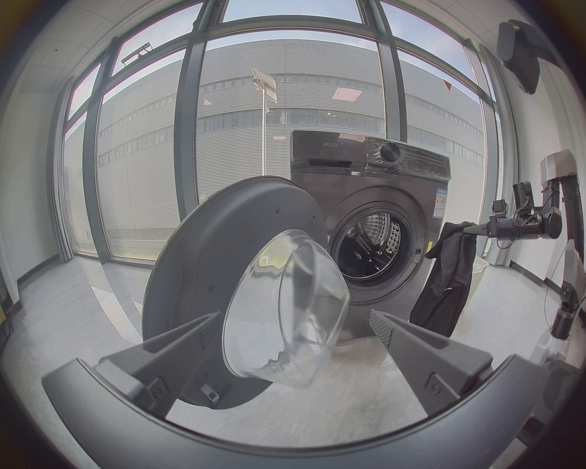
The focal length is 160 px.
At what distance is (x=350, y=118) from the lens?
920 millimetres

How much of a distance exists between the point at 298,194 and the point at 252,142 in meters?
0.962

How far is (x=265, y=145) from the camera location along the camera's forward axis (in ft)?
3.246

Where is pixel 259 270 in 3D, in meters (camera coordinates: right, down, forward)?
(-0.043, 0.048, 0.204)

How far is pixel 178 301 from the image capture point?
0.122 meters

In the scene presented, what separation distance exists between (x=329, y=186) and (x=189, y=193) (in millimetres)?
1021

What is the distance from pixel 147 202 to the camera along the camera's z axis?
3.288ft

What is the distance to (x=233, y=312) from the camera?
0.174 meters

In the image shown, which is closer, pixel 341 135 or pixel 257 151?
pixel 341 135

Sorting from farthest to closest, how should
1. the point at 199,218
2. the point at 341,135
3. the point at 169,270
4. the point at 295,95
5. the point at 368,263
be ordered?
the point at 295,95 → the point at 368,263 → the point at 341,135 → the point at 199,218 → the point at 169,270

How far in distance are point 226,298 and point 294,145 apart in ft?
1.325

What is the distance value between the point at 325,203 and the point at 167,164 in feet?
3.894

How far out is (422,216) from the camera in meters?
0.470

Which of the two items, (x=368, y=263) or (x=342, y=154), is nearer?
(x=342, y=154)

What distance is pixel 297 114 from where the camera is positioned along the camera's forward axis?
91.8 cm

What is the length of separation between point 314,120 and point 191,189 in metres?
0.996

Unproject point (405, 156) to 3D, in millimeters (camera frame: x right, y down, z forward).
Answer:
(356, -244, 403)

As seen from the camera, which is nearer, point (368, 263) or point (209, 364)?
point (209, 364)

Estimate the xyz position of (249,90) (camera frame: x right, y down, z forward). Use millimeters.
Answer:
(-300, -1017, 859)

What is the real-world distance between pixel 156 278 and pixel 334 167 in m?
0.453

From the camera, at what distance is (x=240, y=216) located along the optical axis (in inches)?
6.54

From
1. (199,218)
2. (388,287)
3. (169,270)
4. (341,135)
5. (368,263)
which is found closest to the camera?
(169,270)

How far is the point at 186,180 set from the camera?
37.30 inches
